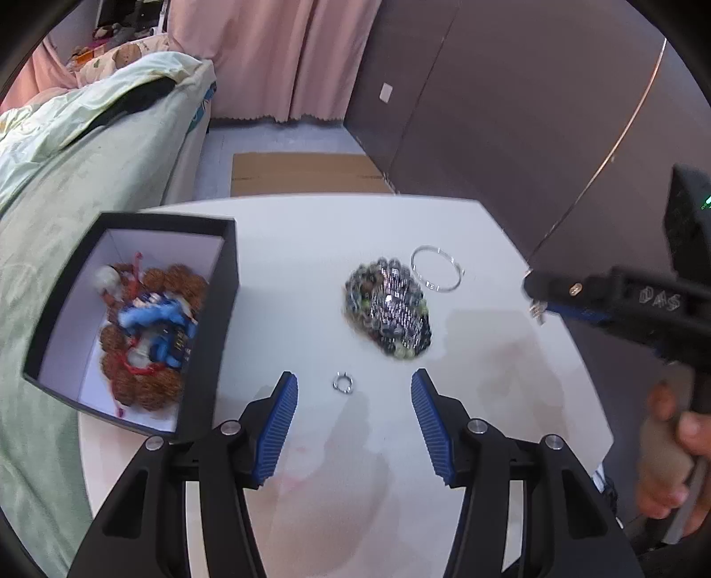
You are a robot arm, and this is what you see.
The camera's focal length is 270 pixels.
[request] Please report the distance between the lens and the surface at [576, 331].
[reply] ~505 millimeters
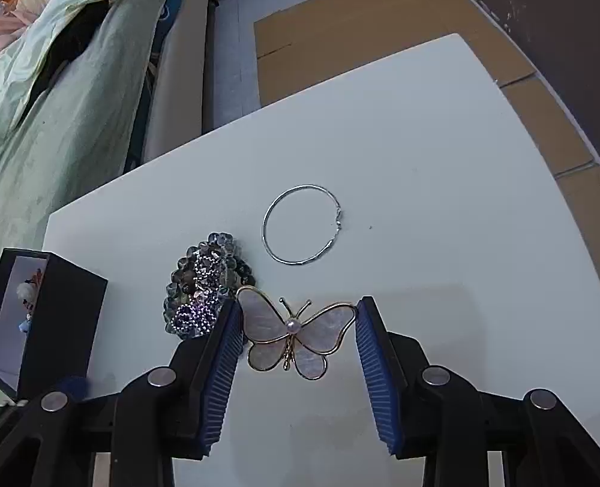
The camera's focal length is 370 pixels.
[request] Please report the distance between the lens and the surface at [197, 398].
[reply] ~76 millimeters
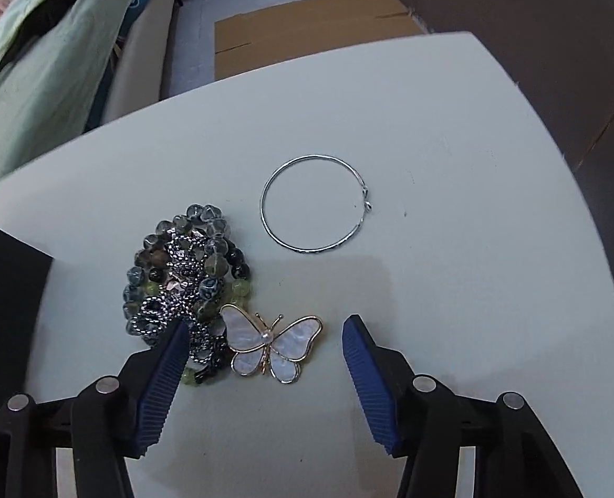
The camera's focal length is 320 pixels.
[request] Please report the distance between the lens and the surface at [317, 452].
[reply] ~114 millimeters
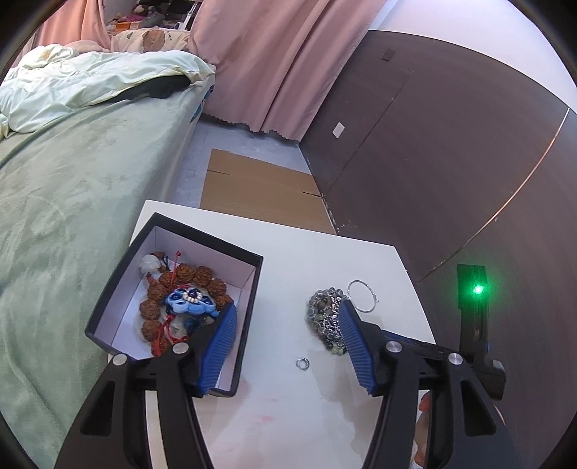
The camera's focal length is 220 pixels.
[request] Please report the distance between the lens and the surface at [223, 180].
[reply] ~1063 millimeters
